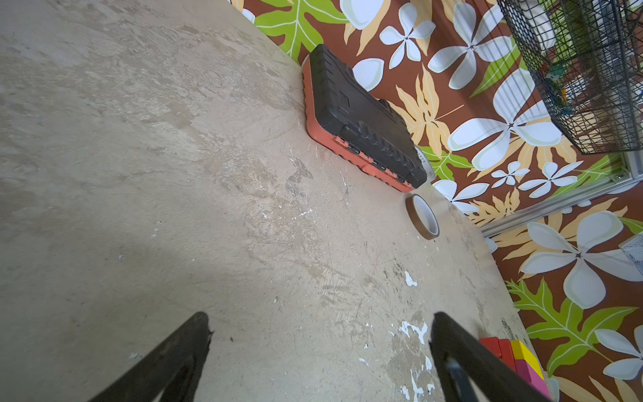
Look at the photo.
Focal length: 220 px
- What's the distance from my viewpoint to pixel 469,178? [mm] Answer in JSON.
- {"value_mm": 677}
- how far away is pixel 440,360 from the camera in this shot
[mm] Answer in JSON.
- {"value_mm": 87}
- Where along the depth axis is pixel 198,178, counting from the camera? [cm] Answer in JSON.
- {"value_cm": 19.4}
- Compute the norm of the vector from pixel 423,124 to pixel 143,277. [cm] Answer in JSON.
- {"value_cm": 59.7}
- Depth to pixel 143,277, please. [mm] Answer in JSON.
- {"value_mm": 140}
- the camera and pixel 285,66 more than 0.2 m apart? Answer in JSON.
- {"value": true}
